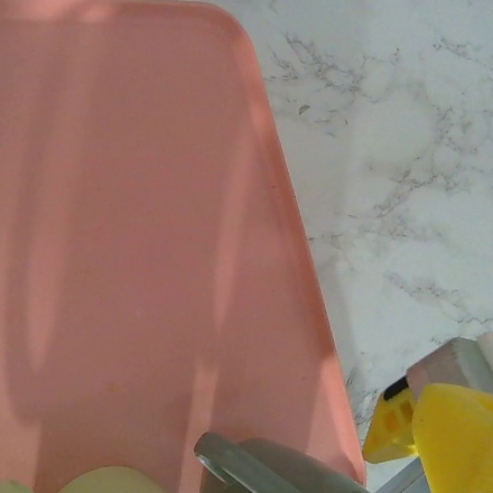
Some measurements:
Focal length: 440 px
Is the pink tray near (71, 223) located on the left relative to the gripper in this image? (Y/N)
Y
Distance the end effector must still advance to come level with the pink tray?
6.3 inches
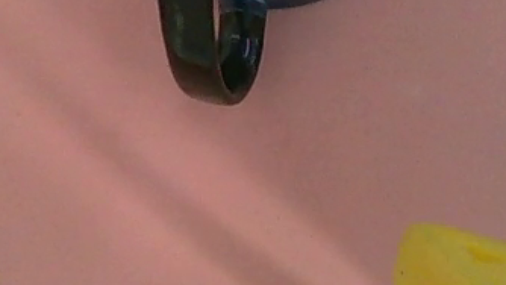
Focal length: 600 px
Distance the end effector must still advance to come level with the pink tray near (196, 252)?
2.4 inches
